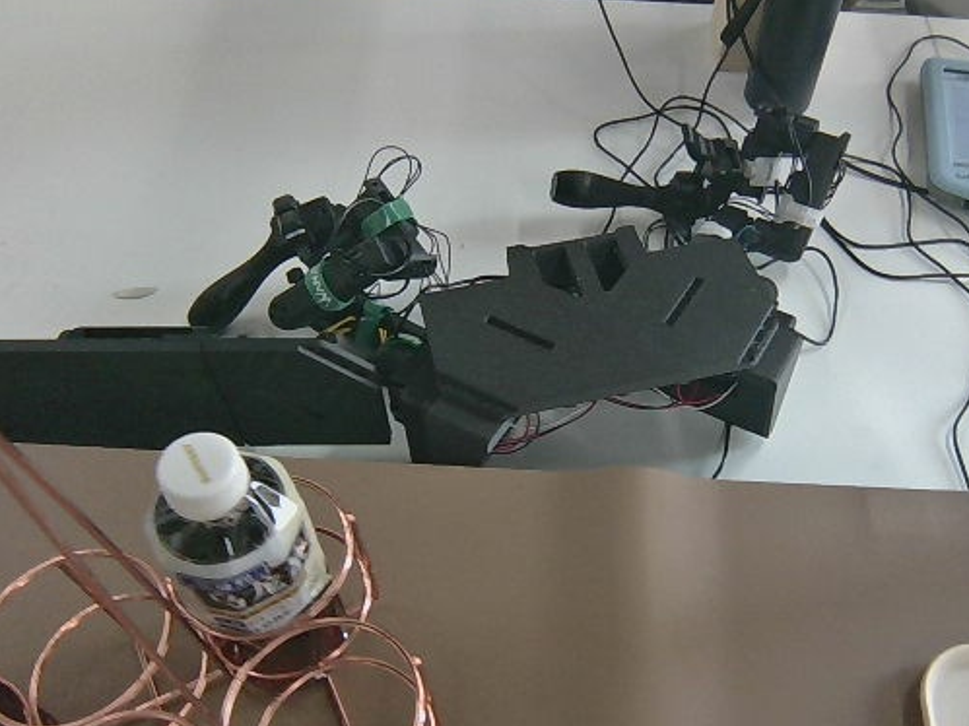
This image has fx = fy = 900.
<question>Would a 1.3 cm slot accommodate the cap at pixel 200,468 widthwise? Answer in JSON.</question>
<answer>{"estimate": false}</answer>
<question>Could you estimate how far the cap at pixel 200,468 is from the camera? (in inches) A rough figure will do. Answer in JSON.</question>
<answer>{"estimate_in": 13}</answer>
